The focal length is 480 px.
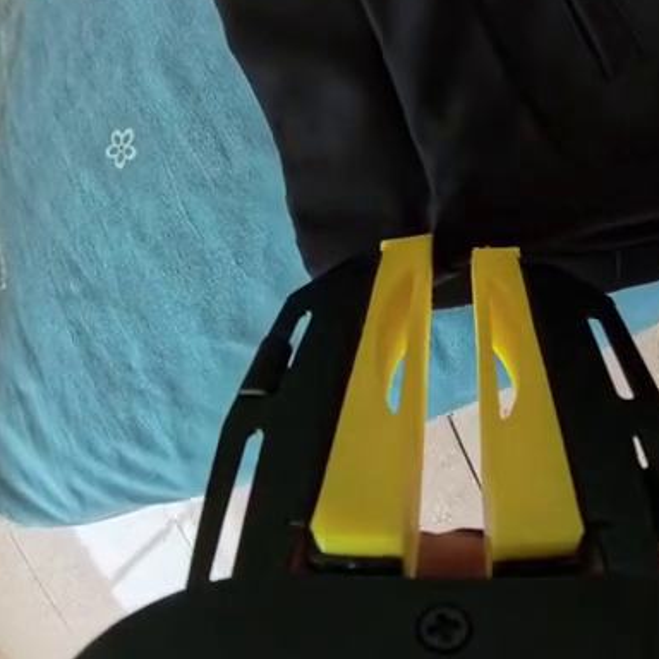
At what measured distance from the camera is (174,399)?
287 mm

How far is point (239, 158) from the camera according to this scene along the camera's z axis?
0.254 m

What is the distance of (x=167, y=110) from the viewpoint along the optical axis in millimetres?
264

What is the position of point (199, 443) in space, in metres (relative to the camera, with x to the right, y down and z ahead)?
(-0.080, 0.069, 0.292)

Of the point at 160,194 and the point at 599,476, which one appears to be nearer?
the point at 599,476

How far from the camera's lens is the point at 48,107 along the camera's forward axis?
0.287 metres

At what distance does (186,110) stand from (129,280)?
10.4cm

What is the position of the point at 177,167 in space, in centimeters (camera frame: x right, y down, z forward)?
(-9.0, -8.9, 26.5)

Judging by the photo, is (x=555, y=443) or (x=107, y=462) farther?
(x=107, y=462)

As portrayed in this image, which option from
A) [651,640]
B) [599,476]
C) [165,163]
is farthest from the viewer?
[165,163]

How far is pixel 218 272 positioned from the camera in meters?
0.266

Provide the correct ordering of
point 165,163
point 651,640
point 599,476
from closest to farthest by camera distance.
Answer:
point 651,640 → point 599,476 → point 165,163

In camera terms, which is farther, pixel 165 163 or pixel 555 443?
pixel 165 163

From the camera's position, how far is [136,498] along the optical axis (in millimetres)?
325

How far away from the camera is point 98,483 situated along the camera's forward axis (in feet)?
1.055

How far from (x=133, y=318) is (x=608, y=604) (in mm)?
284

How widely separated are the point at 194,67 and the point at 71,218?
0.122m

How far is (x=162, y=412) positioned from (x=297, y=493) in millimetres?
240

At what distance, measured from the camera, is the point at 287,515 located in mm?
72

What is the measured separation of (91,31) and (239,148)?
15.3 cm

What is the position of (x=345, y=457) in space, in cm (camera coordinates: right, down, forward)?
(0.2, 2.1, 7.7)

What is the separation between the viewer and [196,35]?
254mm

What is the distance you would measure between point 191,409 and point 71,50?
25.0 cm
